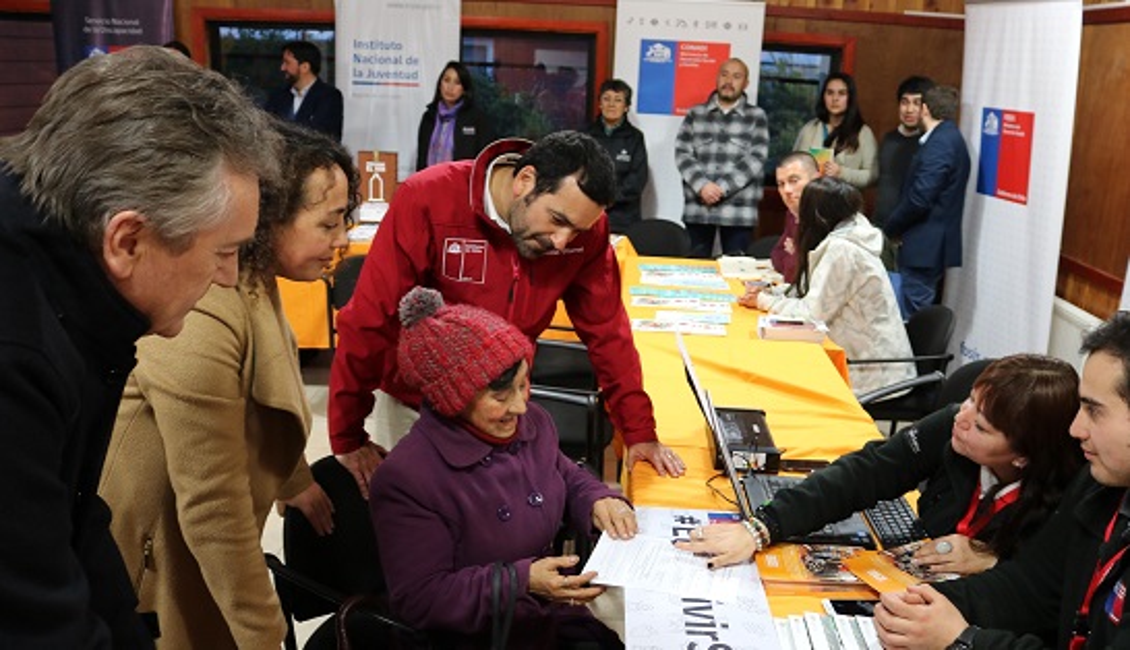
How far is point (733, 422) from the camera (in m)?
2.474
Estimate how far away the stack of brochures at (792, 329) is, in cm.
356.4
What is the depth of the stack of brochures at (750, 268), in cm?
473.2
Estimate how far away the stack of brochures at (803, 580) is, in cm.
198.6
